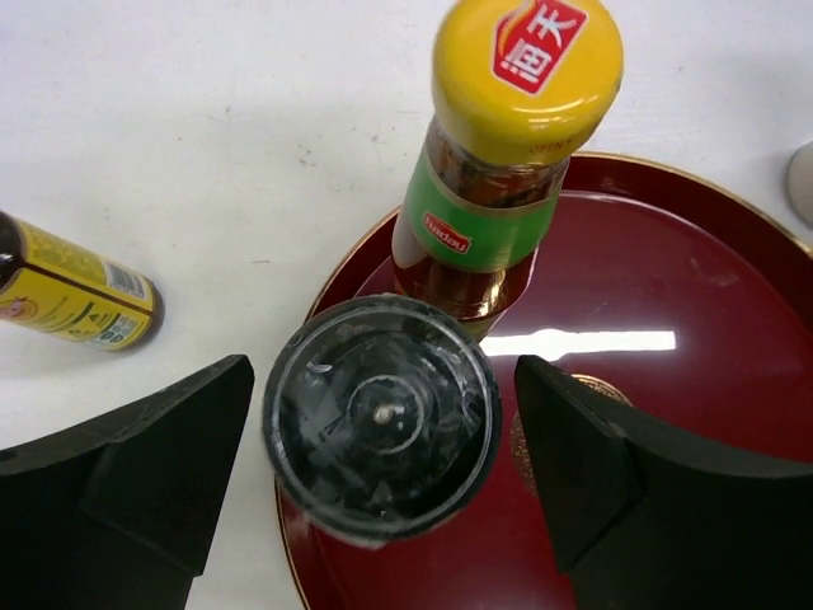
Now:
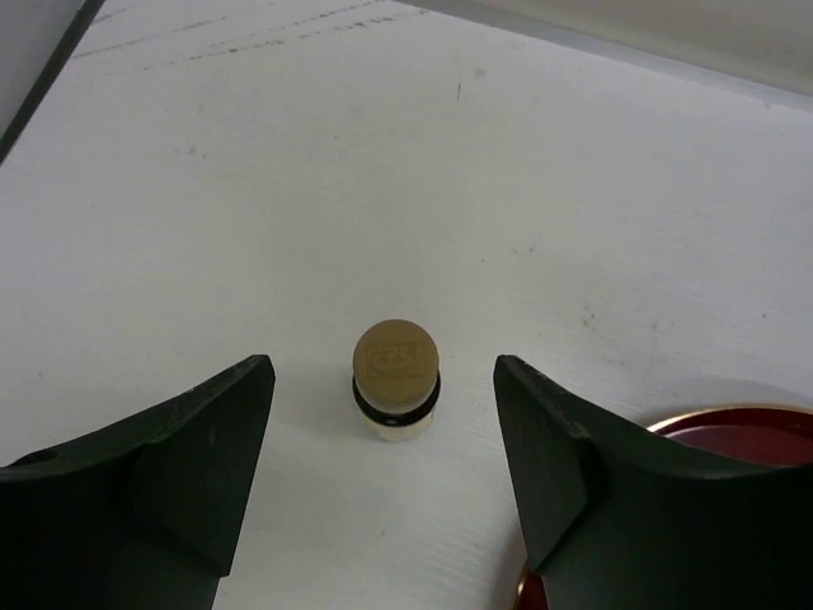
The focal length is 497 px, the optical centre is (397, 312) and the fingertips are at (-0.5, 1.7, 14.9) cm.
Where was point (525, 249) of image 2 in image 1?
[221, 111]
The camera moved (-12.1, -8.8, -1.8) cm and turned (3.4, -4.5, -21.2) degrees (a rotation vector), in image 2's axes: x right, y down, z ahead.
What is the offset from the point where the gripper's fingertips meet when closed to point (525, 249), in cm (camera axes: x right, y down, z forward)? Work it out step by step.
Match in image 1: (221, 111)
Lens distortion: small
Corrected for the turn = (221, 111) rotated by (-3.4, 4.5, 21.2) degrees = (342, 107)
Shift in x = 342 - 525 = -183 px
Pixels from centre = 342 - 397 = -55 px
Depth = (focal length * move right - pixels from centre * move ahead) / shift = (497 * (-12.1) - (-55) * (-1.8)) / (-183) = (-6013.7 - 99) / (-183) = -6112.7 / (-183) = 33.4 cm
Right of the camera = (x - centre x) * depth / focal length = (525 - 397) * 33.4 / 497 = 8.6 cm
Down from the camera = (y - centre y) * depth / focal length = (249 - 312) * 33.4 / 497 = -4.2 cm
From the fingertips = (right, down, depth) - fingertips = (8.6, -4.2, 33.4) - (-0.5, 1.7, 14.9) = (9.1, -5.9, 18.5) cm
Is that point where the fingertips would close? no
